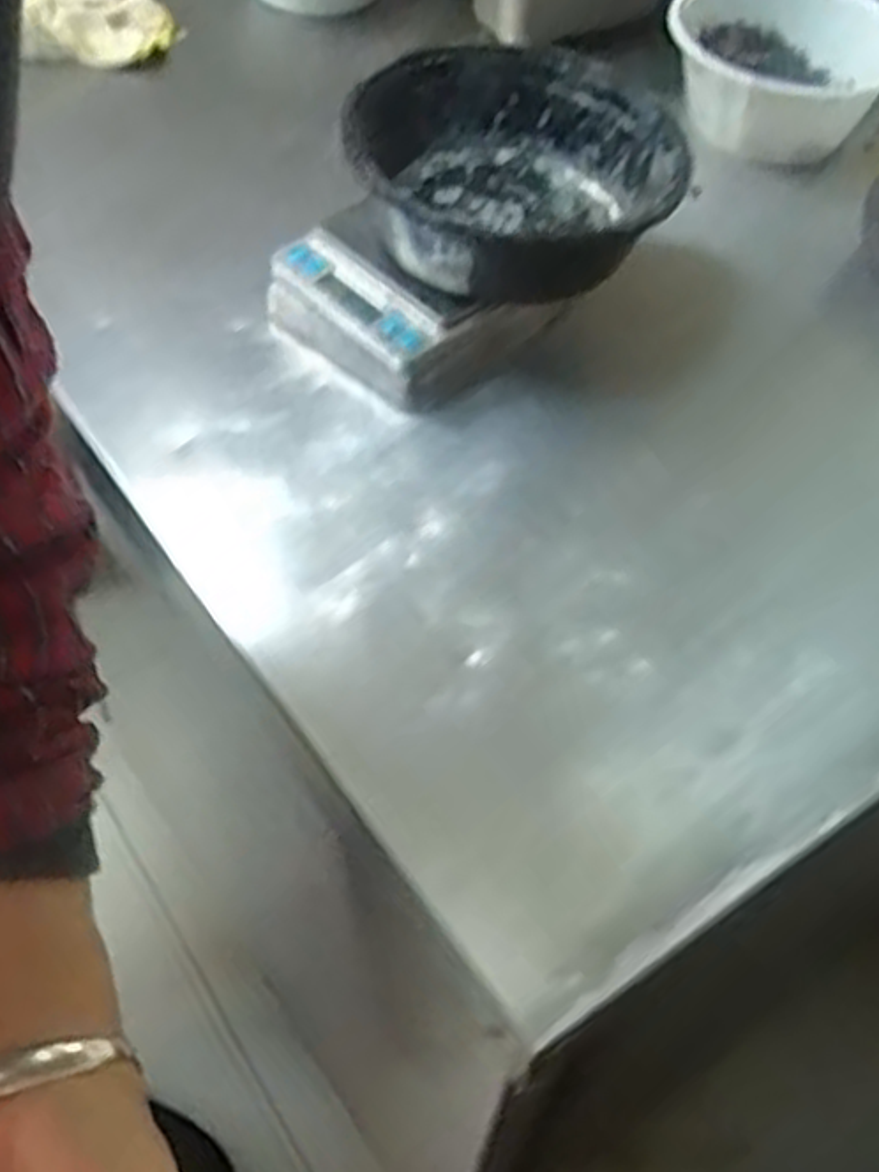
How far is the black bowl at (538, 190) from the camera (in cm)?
60.1
